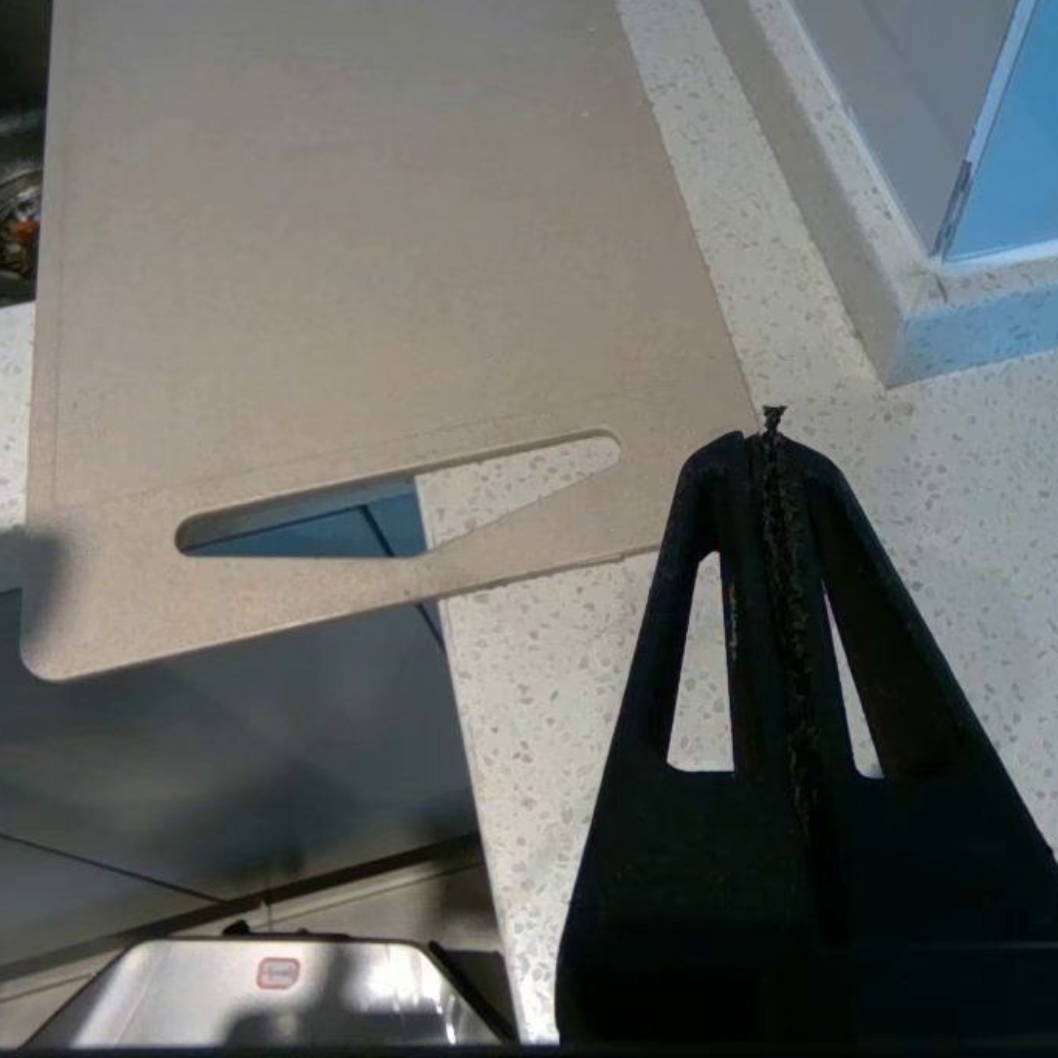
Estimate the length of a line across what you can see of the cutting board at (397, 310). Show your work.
Actual size ≈ 26.4 cm
Opposite edges: (37, 310), (719, 310)
Apparent size = 719 - 37 = 682 px
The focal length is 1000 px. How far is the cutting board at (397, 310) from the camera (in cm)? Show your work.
Distance = focal length × actual size / apparent size = 1000 × 26.4 / 682 = 38.7 cm
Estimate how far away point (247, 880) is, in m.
0.987
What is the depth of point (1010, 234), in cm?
33.3
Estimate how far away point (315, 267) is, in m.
0.392
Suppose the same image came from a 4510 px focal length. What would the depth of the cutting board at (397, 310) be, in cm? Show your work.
Distance = focal length × actual size / apparent size = 4510 × 26.4 / 682 = 174.6 cm
